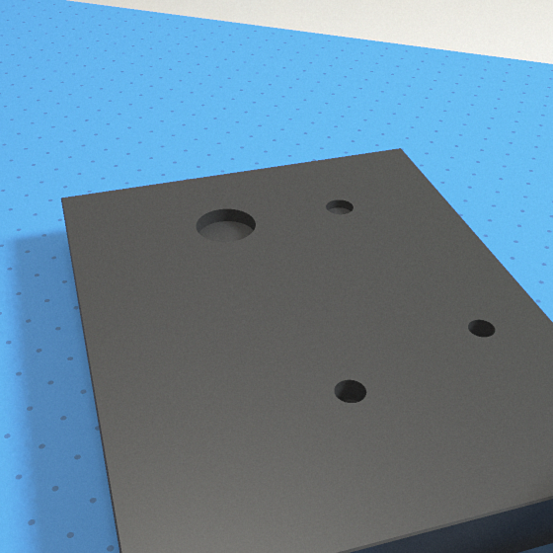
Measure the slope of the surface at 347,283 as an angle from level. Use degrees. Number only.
0
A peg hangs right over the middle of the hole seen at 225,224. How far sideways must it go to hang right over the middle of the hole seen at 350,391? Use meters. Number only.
0.090
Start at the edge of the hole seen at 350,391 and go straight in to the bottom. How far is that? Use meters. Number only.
0.007
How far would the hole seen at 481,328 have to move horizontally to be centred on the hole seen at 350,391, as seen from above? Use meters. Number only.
0.049
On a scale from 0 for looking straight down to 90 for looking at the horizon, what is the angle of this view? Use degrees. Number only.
53
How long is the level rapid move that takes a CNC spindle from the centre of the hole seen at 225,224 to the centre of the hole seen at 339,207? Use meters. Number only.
0.043
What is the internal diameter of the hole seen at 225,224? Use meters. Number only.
0.021
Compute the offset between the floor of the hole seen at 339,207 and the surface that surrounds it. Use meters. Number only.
0.003
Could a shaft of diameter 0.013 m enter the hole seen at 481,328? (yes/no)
No.
